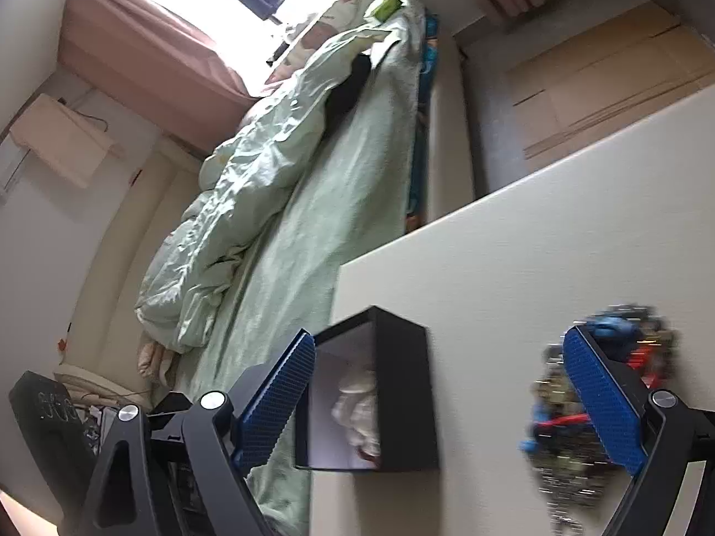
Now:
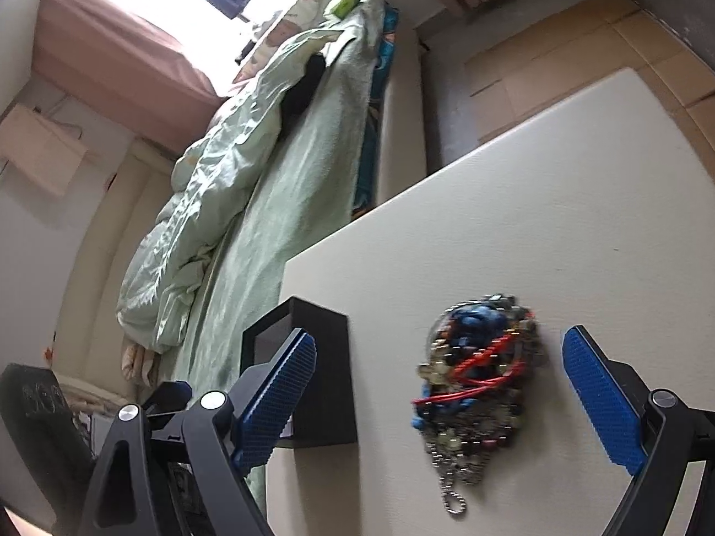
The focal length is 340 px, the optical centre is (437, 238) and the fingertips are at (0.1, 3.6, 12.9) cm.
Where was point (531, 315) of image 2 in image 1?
[669, 325]
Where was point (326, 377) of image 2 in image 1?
[406, 394]
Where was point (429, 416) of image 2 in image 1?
[549, 438]
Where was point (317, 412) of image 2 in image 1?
[400, 436]
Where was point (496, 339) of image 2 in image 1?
[633, 351]
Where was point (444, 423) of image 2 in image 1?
[562, 445]
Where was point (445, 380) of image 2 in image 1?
[567, 399]
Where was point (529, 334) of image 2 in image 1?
[669, 345]
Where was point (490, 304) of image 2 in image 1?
[620, 315]
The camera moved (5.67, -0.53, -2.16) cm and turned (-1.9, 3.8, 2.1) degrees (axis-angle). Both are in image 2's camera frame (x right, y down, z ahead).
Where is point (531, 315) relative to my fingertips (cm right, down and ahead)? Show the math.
In image 1: (669, 325)
Lens distortion: too large to triangulate
Depth ≈ 18.7 cm
Right of the camera ≈ 5.4 cm
Down from the camera ≈ 4.4 cm
From the fingertips = (right, down, depth) − fingertips = (5.4, 4.4, 18.7) − (0.1, 3.6, 12.9) = (5.3, 0.8, 5.8) cm
Between the fingers? no
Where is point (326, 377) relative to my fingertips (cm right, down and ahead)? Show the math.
In image 1: (406, 394)
Lens distortion: too large to triangulate
Depth ≈ 23.9 cm
Right of the camera ≈ -8.6 cm
Down from the camera ≈ 10.8 cm
From the fingertips = (right, down, depth) − fingertips = (-8.6, 10.8, 23.9) − (0.1, 3.6, 12.9) = (-8.7, 7.2, 11.0) cm
Between the fingers? no
